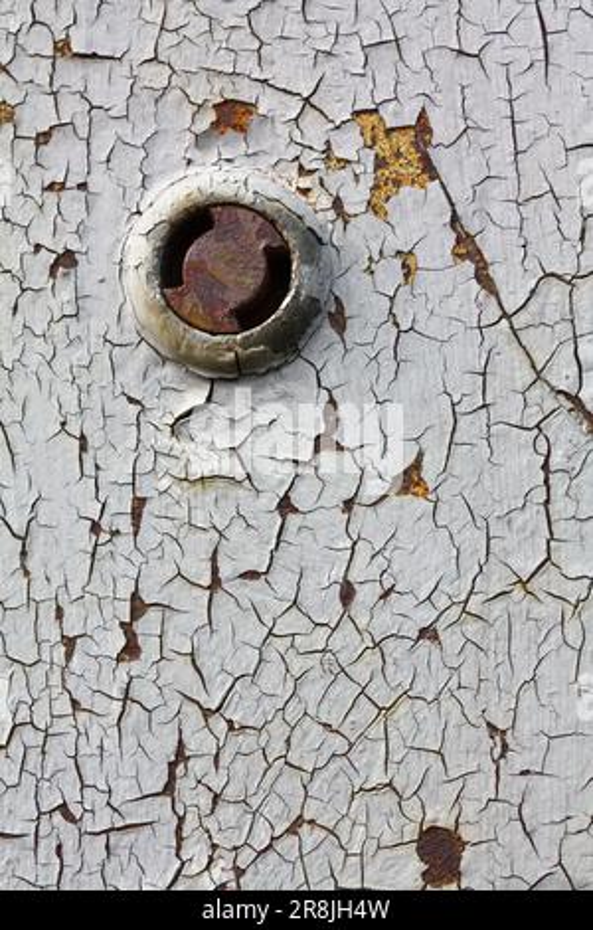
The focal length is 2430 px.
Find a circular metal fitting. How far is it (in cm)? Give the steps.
Location: (226, 272)
Opposite edges: (169, 185), (283, 361)
Size in the image = √((283 − 169)² + (361 − 185)²) = 210 px
Physical size ≈ 3.1 cm
Depth = focal length × physical size ÷ size in the image = 2430 × 3.1 ÷ 210 = 35.9 cm
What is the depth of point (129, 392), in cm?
36.3
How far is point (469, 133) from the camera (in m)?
0.363
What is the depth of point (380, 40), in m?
0.364
